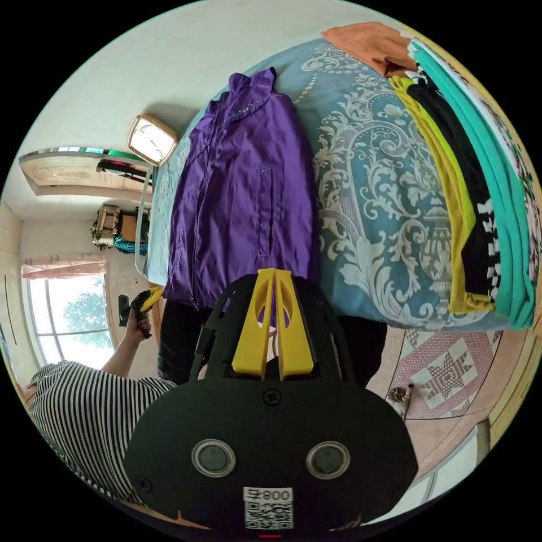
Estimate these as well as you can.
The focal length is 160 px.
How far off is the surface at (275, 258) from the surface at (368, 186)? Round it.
6 inches.
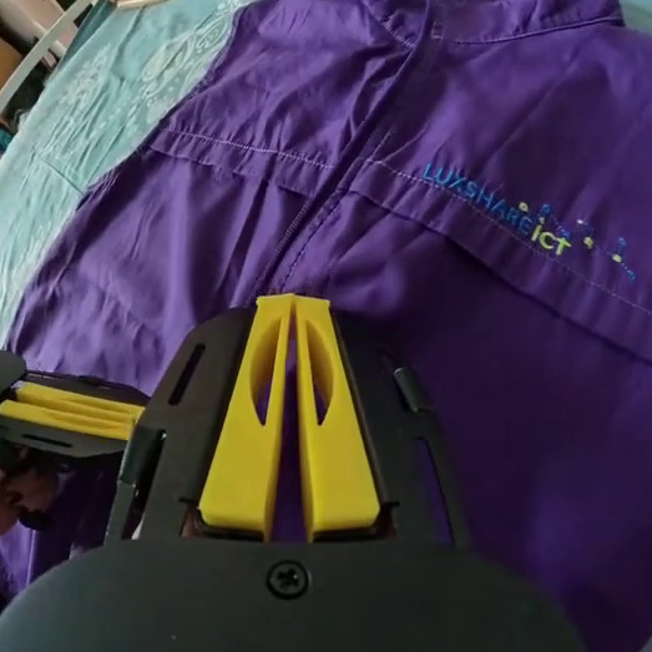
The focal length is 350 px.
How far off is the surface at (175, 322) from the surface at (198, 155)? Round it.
5 inches.
